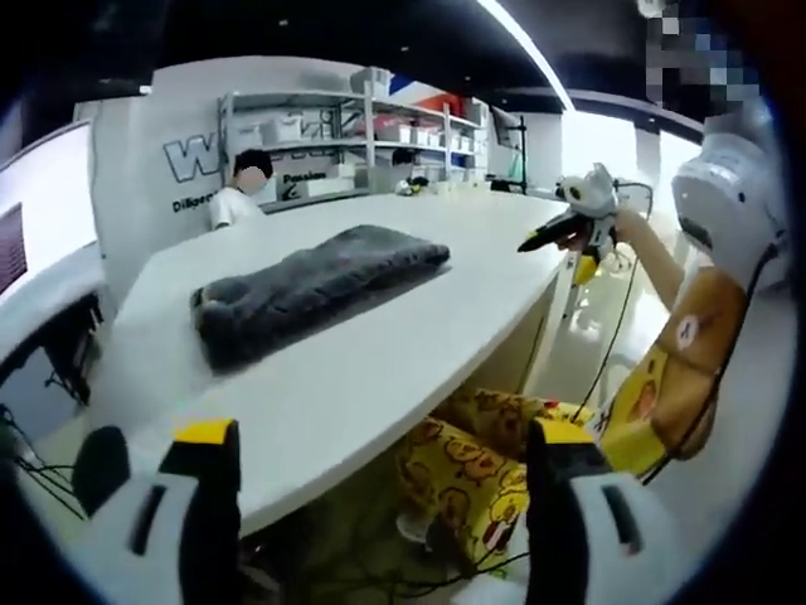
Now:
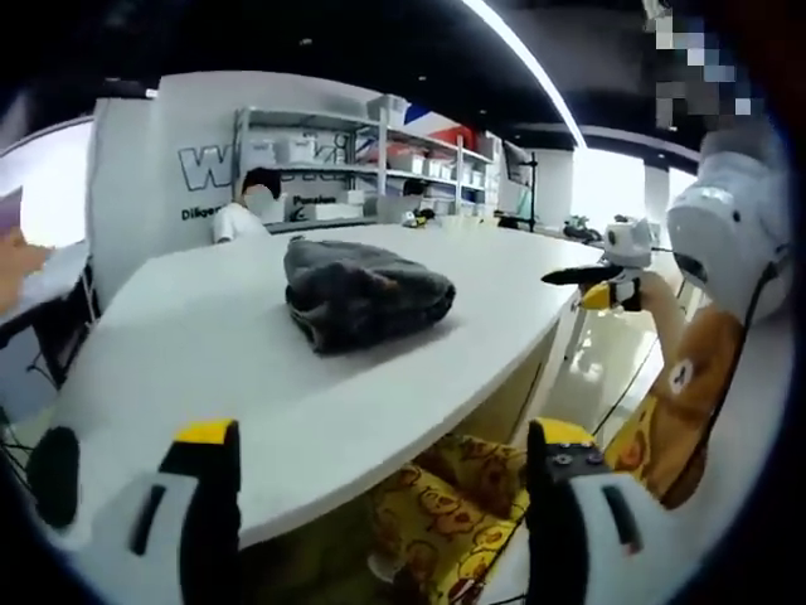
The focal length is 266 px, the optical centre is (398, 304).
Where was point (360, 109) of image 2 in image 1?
[344, 83]
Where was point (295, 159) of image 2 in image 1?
[282, 139]
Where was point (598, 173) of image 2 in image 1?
[588, 135]
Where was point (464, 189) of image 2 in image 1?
[453, 155]
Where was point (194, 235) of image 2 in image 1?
[190, 223]
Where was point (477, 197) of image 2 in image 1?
[467, 162]
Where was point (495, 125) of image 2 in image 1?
[481, 91]
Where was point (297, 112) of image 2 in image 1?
[281, 93]
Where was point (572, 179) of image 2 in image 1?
[562, 141]
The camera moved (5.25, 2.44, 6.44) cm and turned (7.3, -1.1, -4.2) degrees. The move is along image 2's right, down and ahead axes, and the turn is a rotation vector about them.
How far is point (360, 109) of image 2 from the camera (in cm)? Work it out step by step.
Match in image 1: (344, 83)
Lens distortion: too large to triangulate
Depth by eye ≈ 336.6 cm
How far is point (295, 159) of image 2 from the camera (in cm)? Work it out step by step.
Match in image 1: (282, 139)
Lens distortion: too large to triangulate
Depth by eye ≈ 224.0 cm
